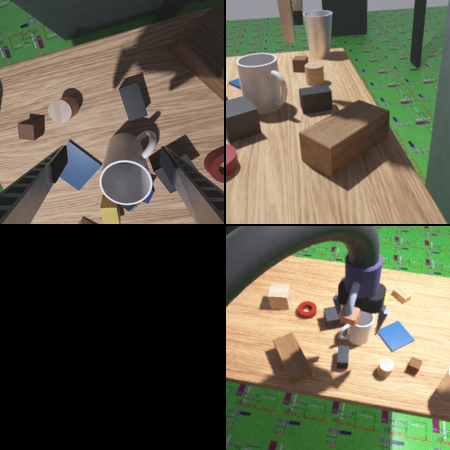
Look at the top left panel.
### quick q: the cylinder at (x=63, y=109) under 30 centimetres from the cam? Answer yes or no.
yes

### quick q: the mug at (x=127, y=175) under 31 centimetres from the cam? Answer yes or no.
yes

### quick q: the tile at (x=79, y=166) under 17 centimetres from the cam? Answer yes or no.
no

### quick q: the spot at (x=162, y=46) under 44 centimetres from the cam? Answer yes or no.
yes

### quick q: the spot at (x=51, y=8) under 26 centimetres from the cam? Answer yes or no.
no

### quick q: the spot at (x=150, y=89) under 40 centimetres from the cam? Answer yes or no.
yes

